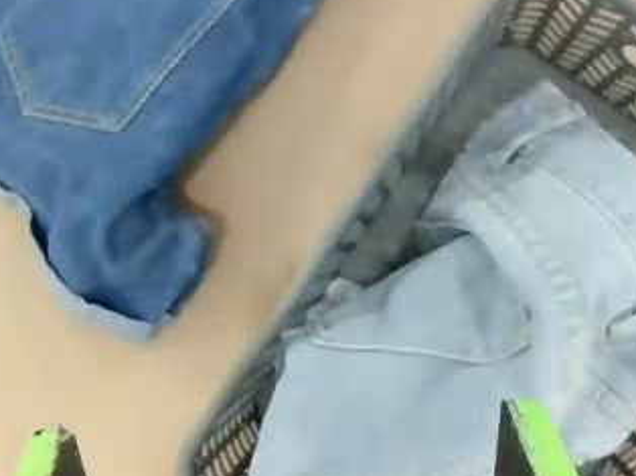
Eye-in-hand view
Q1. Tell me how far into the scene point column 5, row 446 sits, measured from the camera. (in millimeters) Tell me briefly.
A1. 463 mm or so.

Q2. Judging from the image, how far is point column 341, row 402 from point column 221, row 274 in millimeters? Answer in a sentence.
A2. That's roughly 169 mm.

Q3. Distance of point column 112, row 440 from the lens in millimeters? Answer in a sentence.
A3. The camera is 455 mm from point column 112, row 440.

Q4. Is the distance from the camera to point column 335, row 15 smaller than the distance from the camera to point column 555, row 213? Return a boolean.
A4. False

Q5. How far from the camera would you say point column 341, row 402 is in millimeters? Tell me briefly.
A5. Depth: 298 mm.

